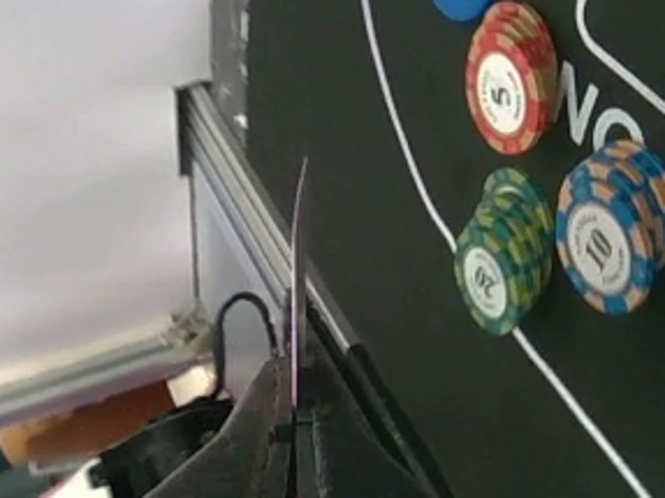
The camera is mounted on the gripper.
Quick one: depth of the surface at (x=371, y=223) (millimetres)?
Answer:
~458 mm
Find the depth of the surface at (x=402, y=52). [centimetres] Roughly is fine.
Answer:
~38 cm
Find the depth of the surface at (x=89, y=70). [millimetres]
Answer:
~668 mm
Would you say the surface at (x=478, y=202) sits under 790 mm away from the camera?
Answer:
yep
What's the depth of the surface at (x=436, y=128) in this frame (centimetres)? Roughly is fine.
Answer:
~37 cm
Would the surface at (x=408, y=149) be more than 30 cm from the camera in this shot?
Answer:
yep
